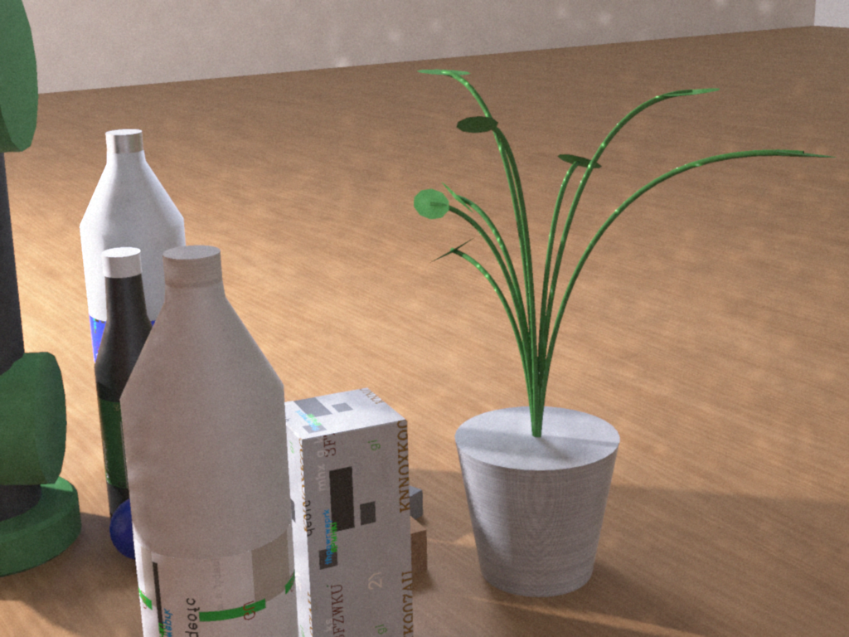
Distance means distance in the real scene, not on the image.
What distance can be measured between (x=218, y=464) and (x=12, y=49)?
331 mm

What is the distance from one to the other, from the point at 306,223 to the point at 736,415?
103.6 centimetres

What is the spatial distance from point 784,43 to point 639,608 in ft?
14.732

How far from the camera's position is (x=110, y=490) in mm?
1030

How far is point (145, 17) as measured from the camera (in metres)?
4.081

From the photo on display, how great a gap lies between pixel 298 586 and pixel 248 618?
105 mm

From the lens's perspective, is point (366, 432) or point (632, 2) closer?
point (366, 432)

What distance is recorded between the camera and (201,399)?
64.0 centimetres

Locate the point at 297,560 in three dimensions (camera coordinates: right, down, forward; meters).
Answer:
(-0.079, 0.150, 0.774)

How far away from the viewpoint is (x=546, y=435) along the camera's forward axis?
927 millimetres

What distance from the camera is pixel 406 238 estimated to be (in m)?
1.991

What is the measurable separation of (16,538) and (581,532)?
430mm

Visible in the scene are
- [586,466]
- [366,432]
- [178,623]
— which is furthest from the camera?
[586,466]

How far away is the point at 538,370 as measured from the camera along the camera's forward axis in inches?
35.97

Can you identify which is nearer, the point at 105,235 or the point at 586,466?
the point at 586,466

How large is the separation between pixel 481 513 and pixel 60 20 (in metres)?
3.426

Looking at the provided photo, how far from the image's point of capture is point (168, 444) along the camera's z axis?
64.2cm

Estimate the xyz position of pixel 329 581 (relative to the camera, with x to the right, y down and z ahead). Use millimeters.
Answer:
(-58, 160, 762)

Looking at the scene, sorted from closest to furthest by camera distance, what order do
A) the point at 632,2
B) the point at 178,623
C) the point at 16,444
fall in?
the point at 178,623 < the point at 16,444 < the point at 632,2

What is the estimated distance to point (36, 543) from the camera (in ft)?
3.181

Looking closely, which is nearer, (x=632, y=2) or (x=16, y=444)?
(x=16, y=444)

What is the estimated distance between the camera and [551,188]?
2.342 meters

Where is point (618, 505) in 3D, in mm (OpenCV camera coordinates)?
(164, 159, 1059)
